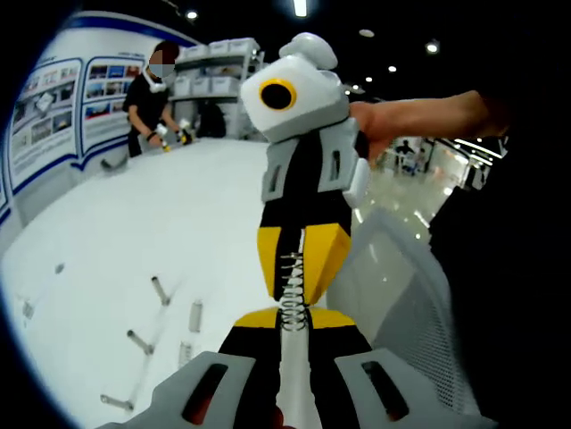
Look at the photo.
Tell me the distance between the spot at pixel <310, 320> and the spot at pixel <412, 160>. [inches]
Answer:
It's about 238.7 in.
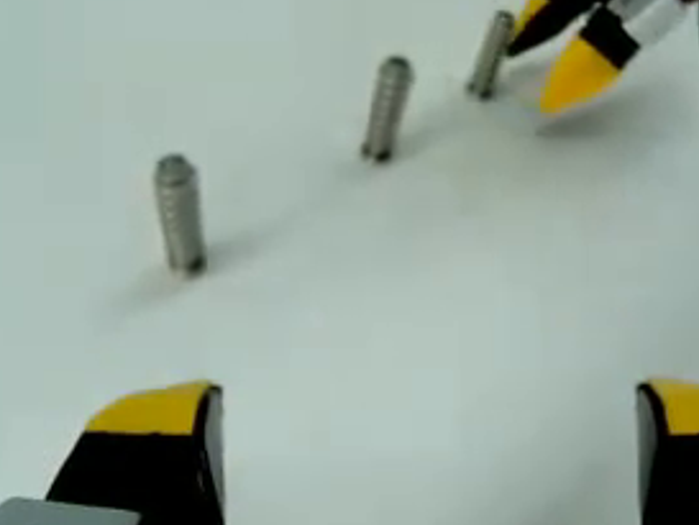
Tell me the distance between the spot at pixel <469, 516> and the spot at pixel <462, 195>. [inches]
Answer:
It's about 6.1 in.
